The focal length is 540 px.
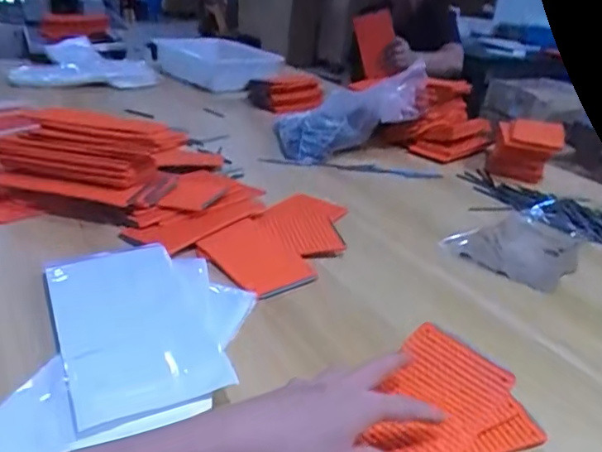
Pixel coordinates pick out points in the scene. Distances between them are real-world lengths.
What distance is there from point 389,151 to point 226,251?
2.209 ft

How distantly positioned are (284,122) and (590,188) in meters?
0.620

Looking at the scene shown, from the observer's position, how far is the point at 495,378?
490 mm

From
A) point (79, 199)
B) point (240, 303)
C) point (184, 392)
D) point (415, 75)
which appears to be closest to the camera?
point (184, 392)

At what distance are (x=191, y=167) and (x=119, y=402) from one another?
1.686 feet

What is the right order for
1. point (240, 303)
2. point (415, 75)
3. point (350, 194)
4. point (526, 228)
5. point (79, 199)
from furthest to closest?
1. point (415, 75)
2. point (350, 194)
3. point (526, 228)
4. point (79, 199)
5. point (240, 303)

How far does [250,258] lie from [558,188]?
694 mm

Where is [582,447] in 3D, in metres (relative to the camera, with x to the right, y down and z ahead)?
(0.271, 0.213, 0.524)

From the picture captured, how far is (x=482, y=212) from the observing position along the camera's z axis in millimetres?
986

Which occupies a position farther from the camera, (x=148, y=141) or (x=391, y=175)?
(x=391, y=175)

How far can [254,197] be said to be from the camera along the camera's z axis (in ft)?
2.748

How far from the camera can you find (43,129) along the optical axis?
28.02 inches

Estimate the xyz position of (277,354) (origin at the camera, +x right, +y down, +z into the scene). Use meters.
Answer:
(-0.027, 0.148, 0.624)

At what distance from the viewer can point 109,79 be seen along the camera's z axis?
1.198 m

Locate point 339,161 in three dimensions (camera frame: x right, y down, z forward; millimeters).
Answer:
(83, -138, 1173)

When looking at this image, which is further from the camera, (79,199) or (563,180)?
(563,180)

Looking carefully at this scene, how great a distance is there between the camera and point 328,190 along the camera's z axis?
3.635 feet

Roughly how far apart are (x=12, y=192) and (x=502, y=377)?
605 mm

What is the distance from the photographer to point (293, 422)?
13.73 inches

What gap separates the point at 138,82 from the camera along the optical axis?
4.168ft

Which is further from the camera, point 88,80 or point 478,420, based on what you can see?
point 88,80

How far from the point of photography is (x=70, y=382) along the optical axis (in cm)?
44.4

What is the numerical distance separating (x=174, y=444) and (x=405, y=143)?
105.5 centimetres
